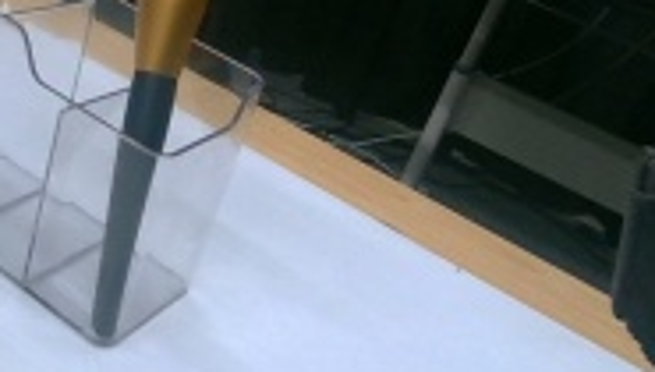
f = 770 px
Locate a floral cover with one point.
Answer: floral cover not visible
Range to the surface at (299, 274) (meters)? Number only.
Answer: 0.367
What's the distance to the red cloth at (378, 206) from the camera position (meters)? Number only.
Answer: red cloth not found
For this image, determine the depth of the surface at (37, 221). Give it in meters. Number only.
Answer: 0.271
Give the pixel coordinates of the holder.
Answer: (72, 147)
